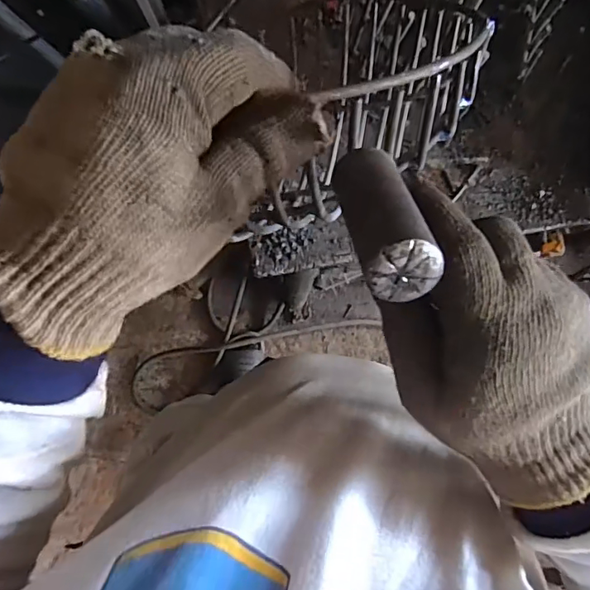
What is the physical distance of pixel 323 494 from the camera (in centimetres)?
24.3

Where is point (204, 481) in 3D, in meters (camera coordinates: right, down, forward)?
(-0.041, 0.087, 0.243)

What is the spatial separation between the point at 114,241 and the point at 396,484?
0.188m

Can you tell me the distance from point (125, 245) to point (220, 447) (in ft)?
0.422

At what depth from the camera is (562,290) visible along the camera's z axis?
0.218m

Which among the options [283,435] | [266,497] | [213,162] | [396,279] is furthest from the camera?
[283,435]

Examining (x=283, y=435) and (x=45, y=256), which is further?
(x=283, y=435)

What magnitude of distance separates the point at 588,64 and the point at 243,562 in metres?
0.507

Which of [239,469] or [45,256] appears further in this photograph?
[239,469]

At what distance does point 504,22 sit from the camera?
1.530 feet

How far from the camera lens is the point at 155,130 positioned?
7.41 inches

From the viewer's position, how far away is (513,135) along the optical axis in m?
0.452

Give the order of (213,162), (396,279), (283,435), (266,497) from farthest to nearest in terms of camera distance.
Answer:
(283,435) → (266,497) → (213,162) → (396,279)

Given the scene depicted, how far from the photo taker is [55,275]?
0.190 metres

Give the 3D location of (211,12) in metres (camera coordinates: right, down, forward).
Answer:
(-0.068, -0.239, 0.452)

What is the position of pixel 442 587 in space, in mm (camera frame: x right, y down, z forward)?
(69, 136, 228)

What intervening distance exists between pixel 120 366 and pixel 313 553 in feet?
3.892

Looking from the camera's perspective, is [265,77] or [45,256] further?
[265,77]

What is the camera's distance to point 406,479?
277mm

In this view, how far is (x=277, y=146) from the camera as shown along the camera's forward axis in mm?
211

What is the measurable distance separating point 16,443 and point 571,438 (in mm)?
248

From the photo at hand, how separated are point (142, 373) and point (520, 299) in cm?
119.9

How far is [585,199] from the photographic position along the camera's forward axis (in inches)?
17.54
